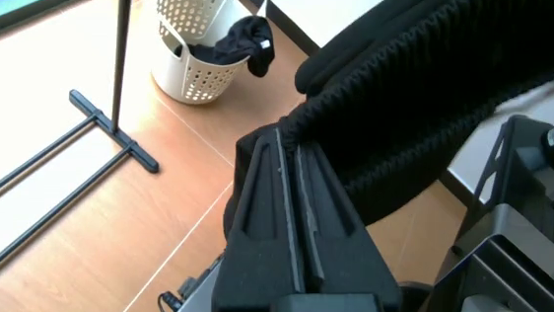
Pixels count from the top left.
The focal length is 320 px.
camera range to the point at <130, 278> (millimeters): 980
distant one of the point at <93, 8>, the point at <1, 283>: point at <93, 8>
the point at <109, 87> depth estimate (millimeters): 1175
the point at <25, 195> camera range (millimeters): 929
viewer distance to the point at <103, 179> (millimeters): 1046
